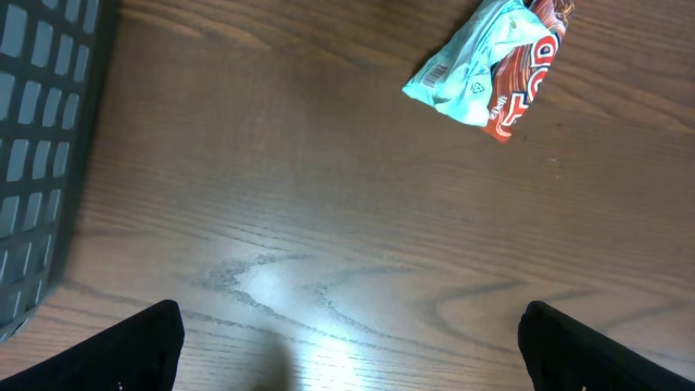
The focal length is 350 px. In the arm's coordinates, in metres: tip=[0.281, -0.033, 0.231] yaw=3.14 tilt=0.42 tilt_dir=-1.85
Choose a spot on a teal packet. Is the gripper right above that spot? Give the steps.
Teal packet: pixel (450, 85)
Spot straight below the gripper: (318, 218)
Error right in the picture ≈ 0.107 m
Error up in the picture ≈ 0.116 m
Picture right, in the arm's axes = (cos(yaw), sin(yaw)) = (cos(3.14), sin(3.14)) = (-1.000, 0.002)
Picture up, in the arm's axes = (-sin(yaw), cos(yaw)) = (-0.002, -1.000)
Move = error right * picture right + error up * picture up = 0.107 * (-1.000, 0.002) + 0.116 * (-0.002, -1.000) = (-0.107, -0.116) m
Target = tip + move = (0.281, -0.033) + (-0.107, -0.116) = (0.174, -0.149) m
Length of the move = sqrt((-0.107)^2 + (-0.116)^2) = 0.158 m
Lined up (within 0.02 m)? 0.158 >= 0.02, so no
